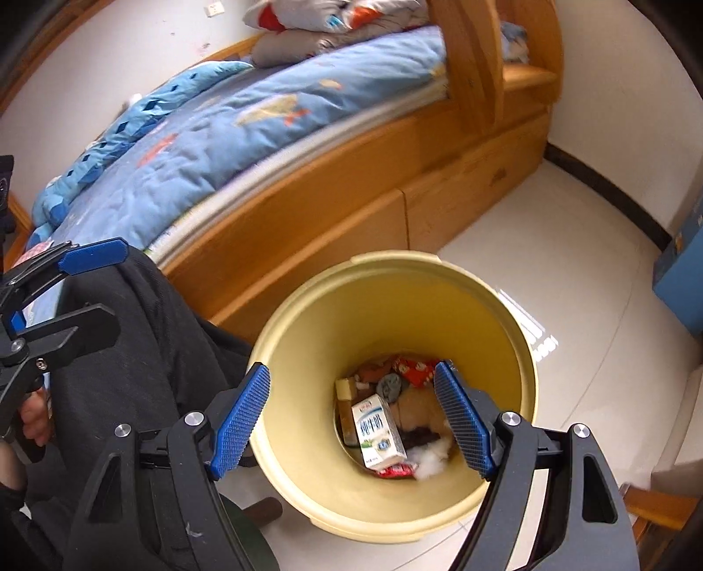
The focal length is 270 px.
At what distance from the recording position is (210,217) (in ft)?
0.932

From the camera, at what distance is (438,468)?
0.323 meters

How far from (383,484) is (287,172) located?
454mm

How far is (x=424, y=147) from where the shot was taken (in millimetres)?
383

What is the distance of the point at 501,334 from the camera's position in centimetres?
24.1

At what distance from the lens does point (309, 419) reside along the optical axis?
1.192ft

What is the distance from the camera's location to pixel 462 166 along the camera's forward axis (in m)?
0.445

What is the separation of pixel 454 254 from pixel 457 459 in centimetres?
44.9

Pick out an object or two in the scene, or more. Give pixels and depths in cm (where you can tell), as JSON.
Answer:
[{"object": "milk carton", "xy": [378, 431], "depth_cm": 36.6}, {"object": "pale tiled floor", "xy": [593, 272]}, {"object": "dark-trousered leg", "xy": [145, 343], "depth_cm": 18.3}, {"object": "yellow bin", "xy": [518, 352], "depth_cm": 21.6}, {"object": "red wrapper", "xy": [415, 369], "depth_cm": 44.1}]

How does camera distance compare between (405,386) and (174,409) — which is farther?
(405,386)

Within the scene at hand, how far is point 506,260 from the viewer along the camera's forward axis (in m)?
0.563

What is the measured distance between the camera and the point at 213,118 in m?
0.379

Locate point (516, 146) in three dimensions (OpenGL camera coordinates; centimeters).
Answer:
(43.2, 38.5, -52.3)

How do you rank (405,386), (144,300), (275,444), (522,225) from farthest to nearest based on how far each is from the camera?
(522,225) > (405,386) > (275,444) > (144,300)

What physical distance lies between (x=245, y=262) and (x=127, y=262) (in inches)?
6.67

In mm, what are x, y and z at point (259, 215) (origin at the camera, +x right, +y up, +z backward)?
(-111, 97, -307)

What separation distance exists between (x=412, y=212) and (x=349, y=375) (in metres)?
0.313

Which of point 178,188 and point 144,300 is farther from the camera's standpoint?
point 178,188
